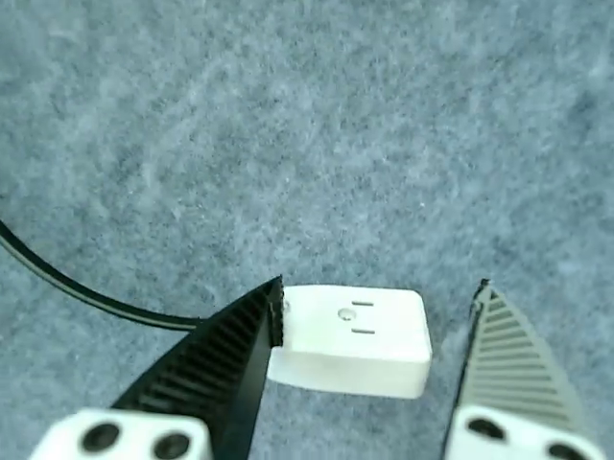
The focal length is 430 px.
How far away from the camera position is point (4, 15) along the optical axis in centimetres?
12.4

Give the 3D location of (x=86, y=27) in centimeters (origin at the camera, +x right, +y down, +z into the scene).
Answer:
(-6.3, -5.8, 12.4)

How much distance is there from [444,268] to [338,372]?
0.05m

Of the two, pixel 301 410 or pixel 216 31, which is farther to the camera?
pixel 301 410

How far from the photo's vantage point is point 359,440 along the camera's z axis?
0.17 metres

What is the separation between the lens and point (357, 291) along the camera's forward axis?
0.14 metres

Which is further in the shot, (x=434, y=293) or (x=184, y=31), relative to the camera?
(x=434, y=293)

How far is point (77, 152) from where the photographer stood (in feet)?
0.45

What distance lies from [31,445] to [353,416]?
0.13 metres

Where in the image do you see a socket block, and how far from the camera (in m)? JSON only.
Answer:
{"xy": [349, 340], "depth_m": 0.127}

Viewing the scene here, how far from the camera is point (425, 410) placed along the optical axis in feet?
0.54

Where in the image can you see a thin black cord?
(68, 280)

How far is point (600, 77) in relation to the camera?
0.12 meters

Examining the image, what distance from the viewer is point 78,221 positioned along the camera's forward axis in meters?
0.14

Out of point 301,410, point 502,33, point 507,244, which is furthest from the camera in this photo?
point 301,410

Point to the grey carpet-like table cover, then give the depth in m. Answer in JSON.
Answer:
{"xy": [288, 115], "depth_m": 0.130}

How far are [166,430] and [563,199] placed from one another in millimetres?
129

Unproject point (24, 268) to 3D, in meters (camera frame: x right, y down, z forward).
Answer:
(-0.099, 0.014, 0.152)

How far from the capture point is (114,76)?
12.9 cm
